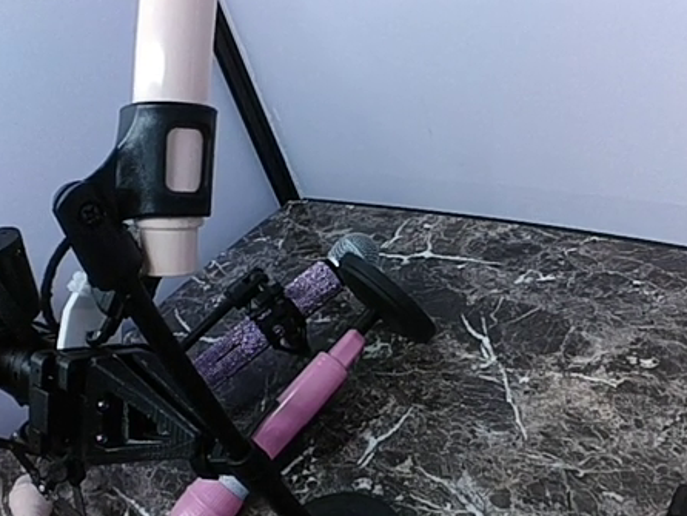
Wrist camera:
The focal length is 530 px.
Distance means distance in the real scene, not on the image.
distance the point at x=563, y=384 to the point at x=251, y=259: 50.8 cm
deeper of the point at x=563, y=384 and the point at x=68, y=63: The point at x=68, y=63
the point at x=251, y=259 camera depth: 78.4 cm
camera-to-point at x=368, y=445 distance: 42.1 cm
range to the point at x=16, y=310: 30.1 cm
